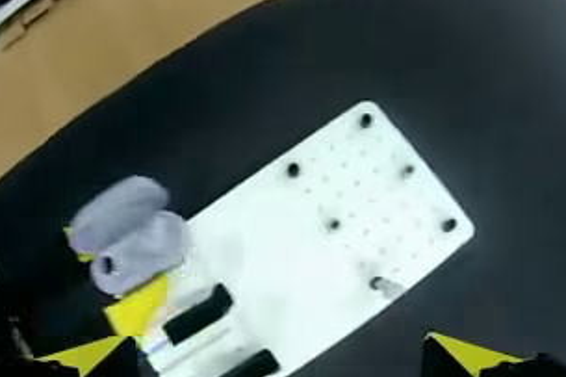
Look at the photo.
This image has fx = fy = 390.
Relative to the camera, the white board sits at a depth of 33.2cm.
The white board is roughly 16.0cm across.
